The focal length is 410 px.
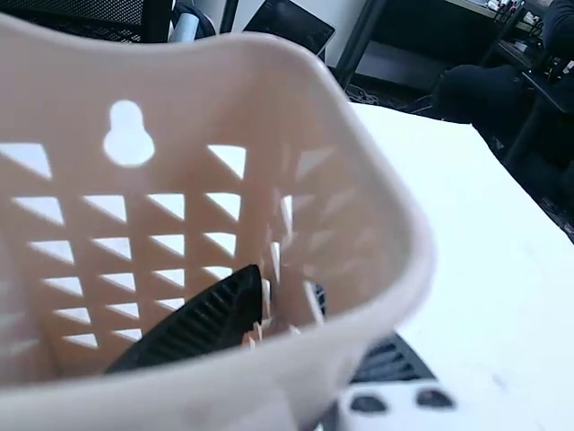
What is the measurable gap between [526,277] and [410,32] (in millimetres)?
1528

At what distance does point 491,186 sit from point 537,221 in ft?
0.169

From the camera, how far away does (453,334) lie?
26.9cm

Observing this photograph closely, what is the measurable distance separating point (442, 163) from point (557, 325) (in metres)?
0.167

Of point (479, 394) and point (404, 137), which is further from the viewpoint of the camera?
point (404, 137)

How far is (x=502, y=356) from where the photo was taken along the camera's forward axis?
26.8cm

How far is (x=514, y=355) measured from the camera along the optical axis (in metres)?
0.272

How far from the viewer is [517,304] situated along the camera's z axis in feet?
0.995

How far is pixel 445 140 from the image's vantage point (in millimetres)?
425

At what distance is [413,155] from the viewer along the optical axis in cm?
38.9

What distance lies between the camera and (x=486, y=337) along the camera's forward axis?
0.903 ft

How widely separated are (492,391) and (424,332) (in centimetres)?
5.0

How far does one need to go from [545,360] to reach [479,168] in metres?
0.197

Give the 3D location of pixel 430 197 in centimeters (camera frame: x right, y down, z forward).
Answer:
(12.8, -1.0, 35.4)

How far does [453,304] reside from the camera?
28.5cm

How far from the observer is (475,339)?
0.892 ft

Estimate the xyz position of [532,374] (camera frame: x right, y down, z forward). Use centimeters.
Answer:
(16.3, 10.8, 26.5)

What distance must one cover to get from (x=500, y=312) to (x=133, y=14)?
51.8cm

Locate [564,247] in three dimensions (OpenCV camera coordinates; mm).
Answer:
(254, 34, 368)

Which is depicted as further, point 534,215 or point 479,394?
point 534,215
